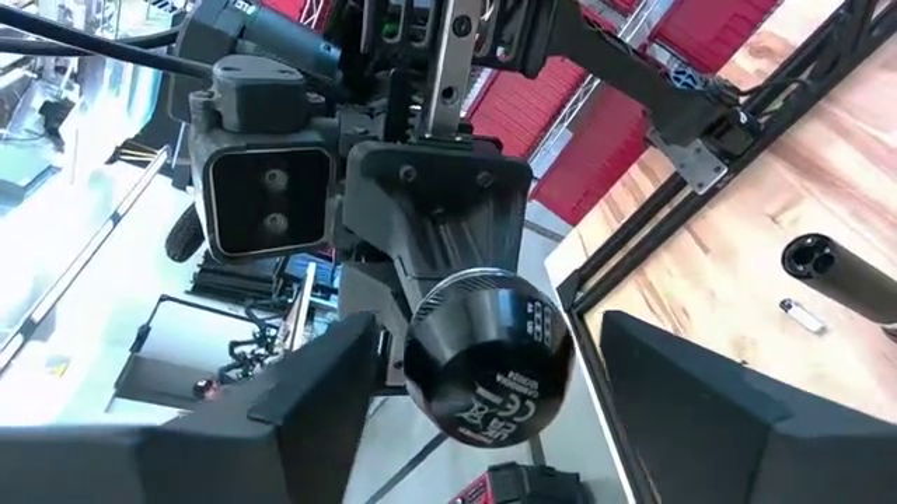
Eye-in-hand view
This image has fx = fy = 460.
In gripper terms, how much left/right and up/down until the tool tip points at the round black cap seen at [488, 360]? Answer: Needs 0.1 in to the left and 0.1 in down to point at the round black cap seen at [488, 360].
